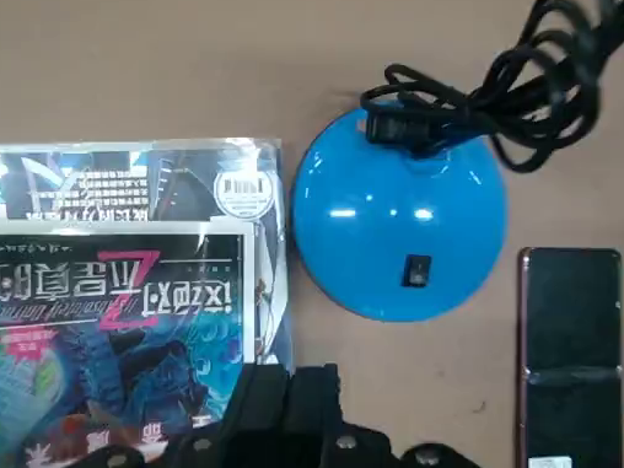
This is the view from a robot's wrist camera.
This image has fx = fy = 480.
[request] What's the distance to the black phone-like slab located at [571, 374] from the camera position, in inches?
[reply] ~12.3 inches
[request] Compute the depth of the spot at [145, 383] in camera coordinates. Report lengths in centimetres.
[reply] ~25.5 centimetres
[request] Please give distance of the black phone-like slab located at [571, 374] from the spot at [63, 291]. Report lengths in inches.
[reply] ~12.3 inches
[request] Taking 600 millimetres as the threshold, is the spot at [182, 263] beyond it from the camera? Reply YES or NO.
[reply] NO
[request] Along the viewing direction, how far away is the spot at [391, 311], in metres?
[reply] ~0.290 metres
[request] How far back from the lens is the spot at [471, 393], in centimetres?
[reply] ~30.7 centimetres
